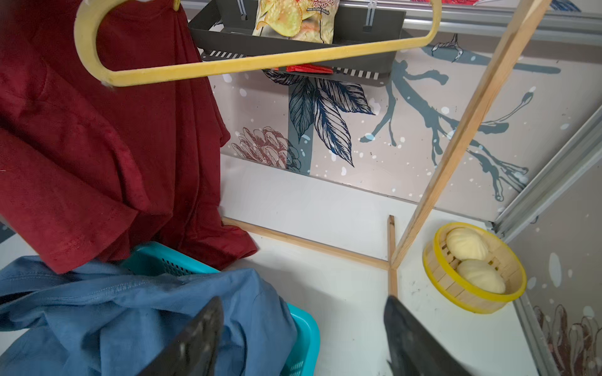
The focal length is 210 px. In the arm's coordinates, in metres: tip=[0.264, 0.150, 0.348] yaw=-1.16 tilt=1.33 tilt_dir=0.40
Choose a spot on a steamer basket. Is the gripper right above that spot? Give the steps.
Steamer basket: at (450, 279)
Going straight down, the gripper lands: below the image
Error right in the image ≈ 0.307 m
Error up in the image ≈ 0.166 m
Image right, in the arm's axes = (cos(yaw), sin(yaw)) = (cos(-1.16), sin(-1.16)) = (0.399, -0.917)
Image up, in the arm's axes = (-sin(yaw), cos(yaw)) = (0.917, 0.399)
Move = error right × image right + error up × image up = 0.307 × (0.399, -0.917) + 0.166 × (0.917, 0.399) = (0.275, -0.215) m
Goal = tip + move = (0.264, 0.150) + (0.275, -0.215) = (0.539, -0.065) m
Distance to move = √(0.275² + (-0.215)²) = 0.349 m
Lined up (within 0.02 m)? 0.349 ≥ 0.02, so no
